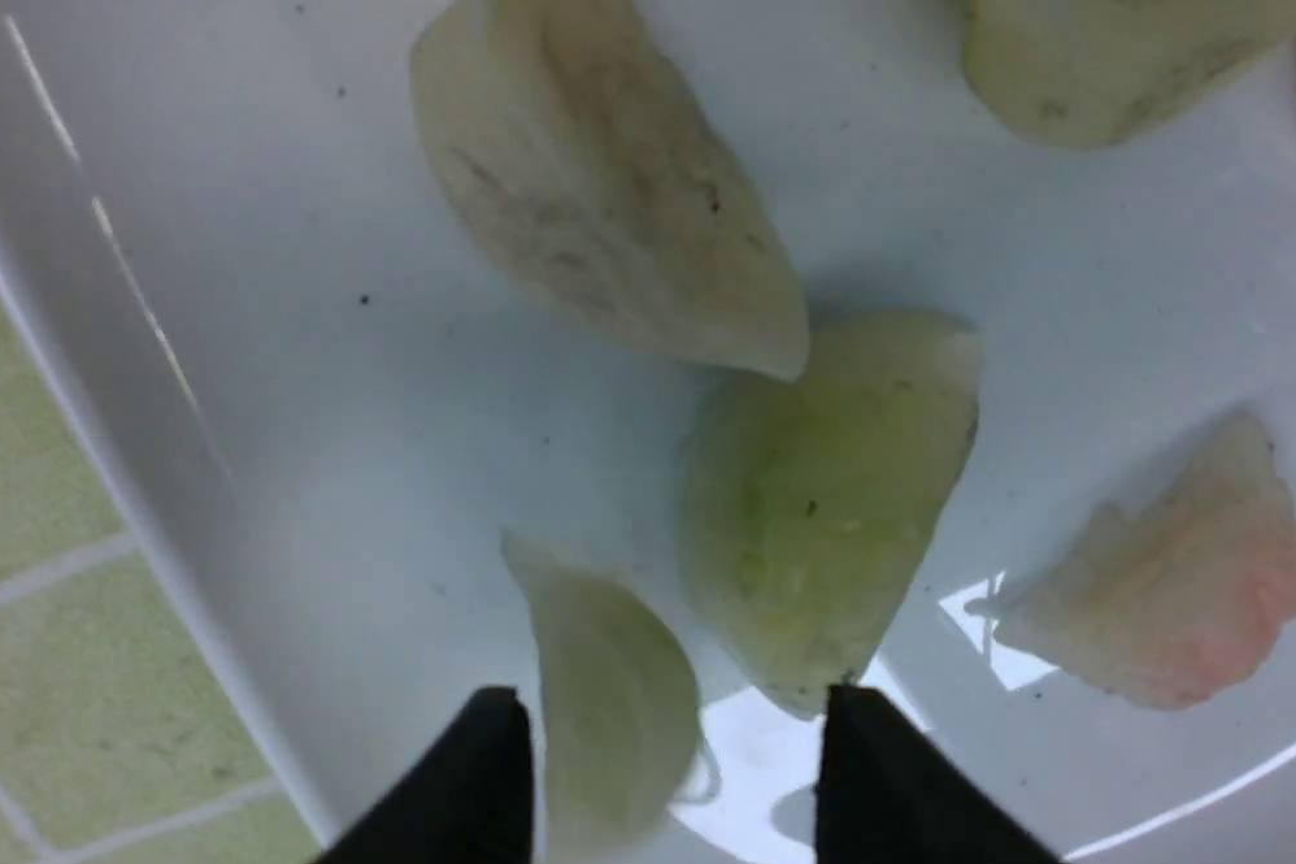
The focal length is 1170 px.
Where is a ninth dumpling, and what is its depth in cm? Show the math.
Pixel: (614, 703)
Opposite edges: (593, 574), (632, 844)
Apparent size = √((632 − 593)² + (844 − 574)²) = 273 px
True size ≈ 3.9 cm
Distance = focal length × true size / apparent size = 1170 × 3.9 / 273 = 16.7 cm
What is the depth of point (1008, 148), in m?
0.143
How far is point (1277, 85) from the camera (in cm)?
14.8
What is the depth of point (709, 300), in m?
0.120
